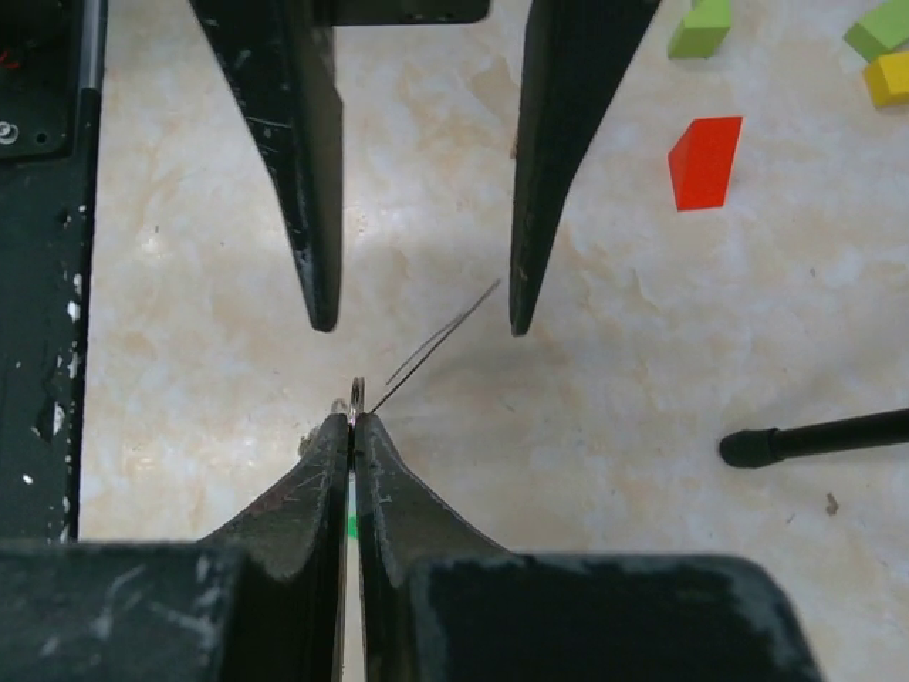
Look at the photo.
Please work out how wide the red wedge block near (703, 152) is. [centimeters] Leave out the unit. 3.2
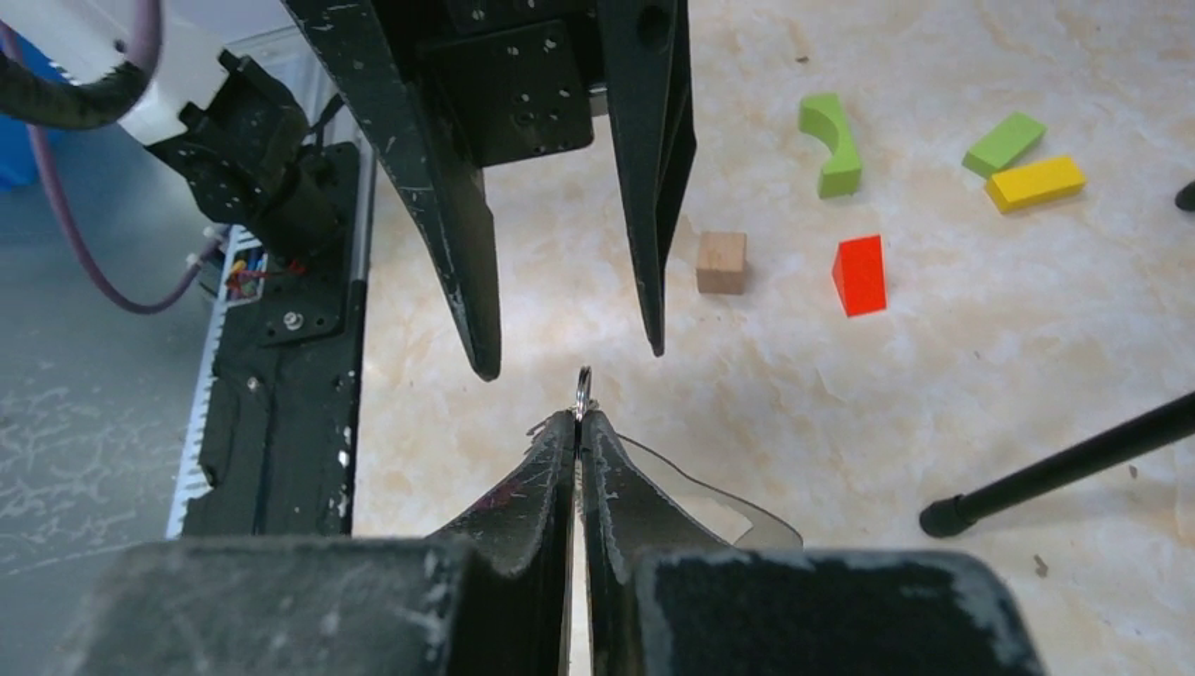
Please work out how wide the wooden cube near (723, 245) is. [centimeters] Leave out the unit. 2.9
